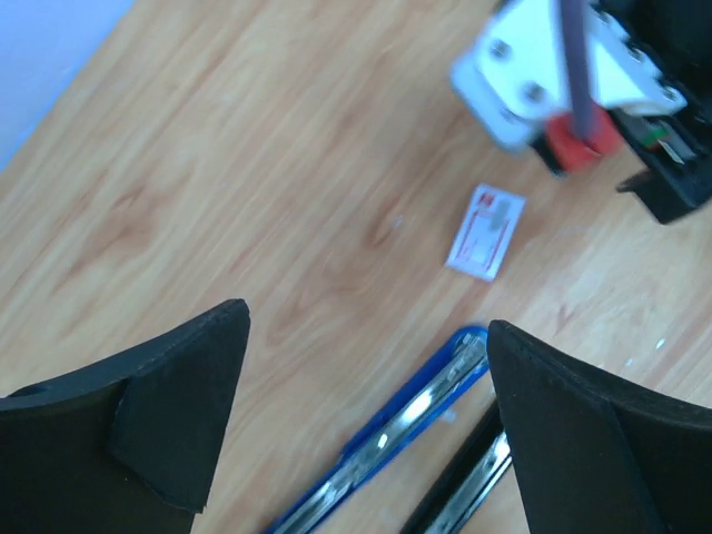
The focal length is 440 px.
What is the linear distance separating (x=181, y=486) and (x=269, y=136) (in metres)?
0.34

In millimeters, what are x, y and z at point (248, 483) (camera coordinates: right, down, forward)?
(-94, 175, 356)

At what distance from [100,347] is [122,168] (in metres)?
0.17

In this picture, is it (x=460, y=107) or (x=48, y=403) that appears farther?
(x=460, y=107)

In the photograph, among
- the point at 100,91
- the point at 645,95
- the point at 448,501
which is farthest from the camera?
the point at 100,91

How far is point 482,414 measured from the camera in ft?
1.10

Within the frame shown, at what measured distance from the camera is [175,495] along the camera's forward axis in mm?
100

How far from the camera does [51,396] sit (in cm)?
7.0

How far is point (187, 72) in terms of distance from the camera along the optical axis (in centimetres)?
41.2

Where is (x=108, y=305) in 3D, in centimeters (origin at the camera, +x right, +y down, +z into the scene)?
(-23.3, 3.2, 39.5)

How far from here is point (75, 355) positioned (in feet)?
1.29

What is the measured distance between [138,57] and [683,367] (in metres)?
0.55

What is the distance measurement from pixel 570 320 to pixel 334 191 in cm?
21.7

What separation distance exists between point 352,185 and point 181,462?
29.9cm

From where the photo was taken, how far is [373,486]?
0.34 m

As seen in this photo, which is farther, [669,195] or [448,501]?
[448,501]

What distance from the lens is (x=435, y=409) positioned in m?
0.32

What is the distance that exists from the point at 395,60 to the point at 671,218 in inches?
10.93

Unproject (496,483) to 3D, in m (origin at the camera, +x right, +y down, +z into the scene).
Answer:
(0.097, 0.153, 0.311)

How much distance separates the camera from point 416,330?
0.35 metres

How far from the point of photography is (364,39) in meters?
0.39

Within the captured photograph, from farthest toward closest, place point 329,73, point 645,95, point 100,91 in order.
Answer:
point 100,91 > point 329,73 > point 645,95
